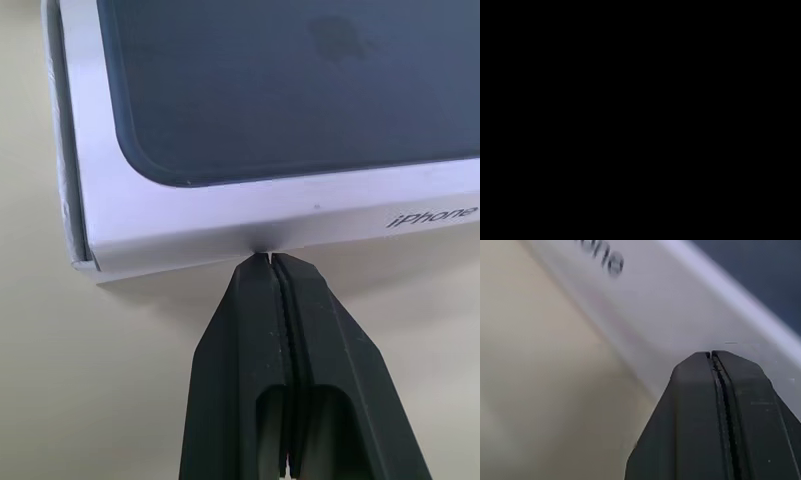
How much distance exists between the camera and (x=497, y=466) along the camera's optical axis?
0.092m

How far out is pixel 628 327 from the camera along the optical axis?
0.376 feet

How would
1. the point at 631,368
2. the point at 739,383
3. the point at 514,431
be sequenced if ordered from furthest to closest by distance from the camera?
the point at 631,368 > the point at 514,431 > the point at 739,383

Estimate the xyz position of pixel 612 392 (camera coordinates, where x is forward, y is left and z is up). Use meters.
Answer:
(0.116, 0.007, -0.008)

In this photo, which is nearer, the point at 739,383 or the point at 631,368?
the point at 739,383

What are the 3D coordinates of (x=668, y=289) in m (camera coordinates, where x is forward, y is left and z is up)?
(0.101, -0.007, 0.017)

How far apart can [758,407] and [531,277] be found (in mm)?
80

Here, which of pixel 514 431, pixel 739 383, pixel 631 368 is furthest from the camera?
pixel 631 368

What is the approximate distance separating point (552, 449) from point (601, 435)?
0.52 inches

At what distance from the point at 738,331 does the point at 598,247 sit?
4.2 centimetres

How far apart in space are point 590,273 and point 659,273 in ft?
0.075

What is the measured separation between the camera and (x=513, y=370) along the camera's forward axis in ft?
0.347

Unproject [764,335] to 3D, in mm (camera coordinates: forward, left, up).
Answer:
(92, -27, 5)

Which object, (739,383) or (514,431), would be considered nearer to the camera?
(739,383)

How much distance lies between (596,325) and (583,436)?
0.033m

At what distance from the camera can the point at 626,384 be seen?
120mm

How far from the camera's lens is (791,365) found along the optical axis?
0.092m

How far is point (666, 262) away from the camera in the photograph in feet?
0.320

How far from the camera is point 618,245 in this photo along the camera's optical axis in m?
0.104

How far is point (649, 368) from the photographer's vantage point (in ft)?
0.382

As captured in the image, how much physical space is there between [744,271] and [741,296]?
1.2 cm

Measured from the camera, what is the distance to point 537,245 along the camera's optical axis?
0.125 meters
